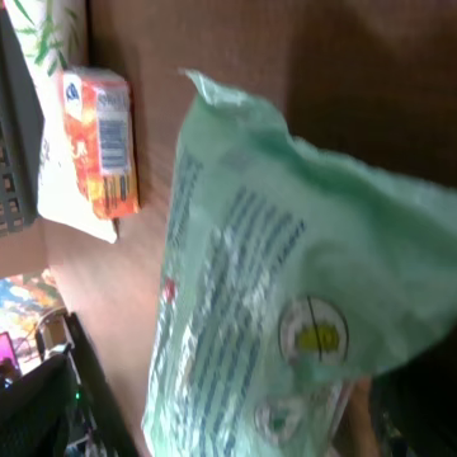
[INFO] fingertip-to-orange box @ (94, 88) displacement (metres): left 0.064, up 0.050, forward 0.140
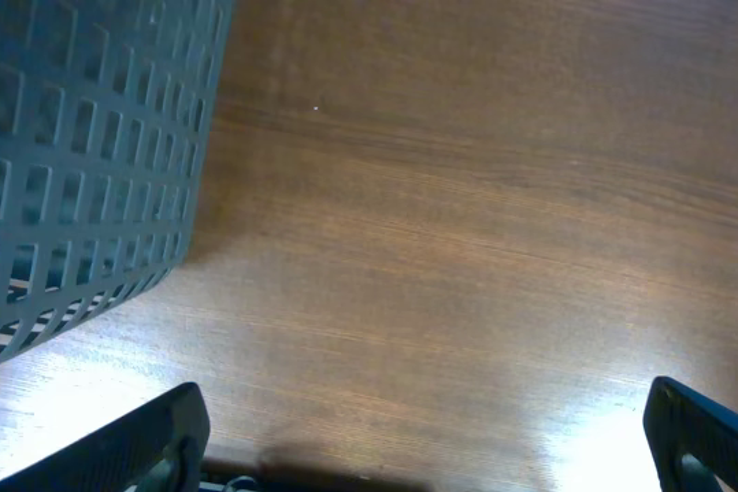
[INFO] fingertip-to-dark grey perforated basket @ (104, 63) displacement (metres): left 0.168, up 0.058, forward 0.174
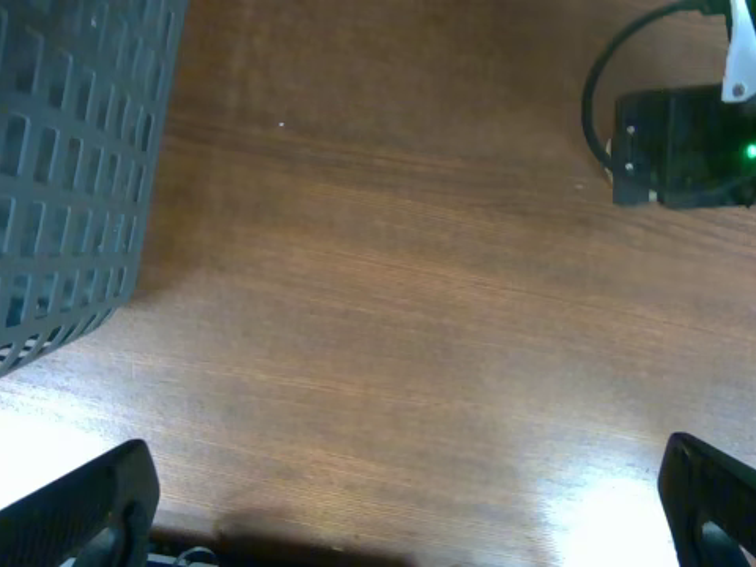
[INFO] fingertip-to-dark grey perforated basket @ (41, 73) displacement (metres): left 0.168, up 0.057, forward 0.177
